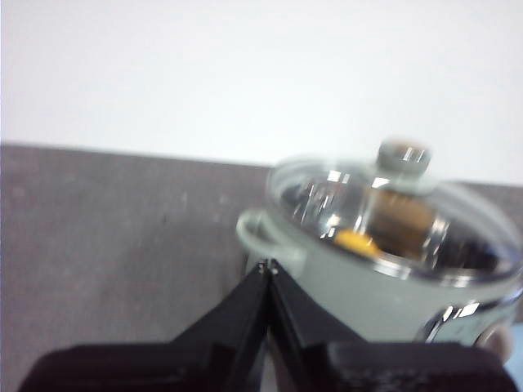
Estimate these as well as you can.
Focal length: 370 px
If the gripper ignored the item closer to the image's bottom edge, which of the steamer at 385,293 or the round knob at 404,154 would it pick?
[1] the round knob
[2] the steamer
[1] the round knob
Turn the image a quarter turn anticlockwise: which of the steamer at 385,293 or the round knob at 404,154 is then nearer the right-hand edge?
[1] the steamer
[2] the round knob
[1] the steamer
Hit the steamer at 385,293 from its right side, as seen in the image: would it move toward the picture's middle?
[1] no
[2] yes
[2] yes
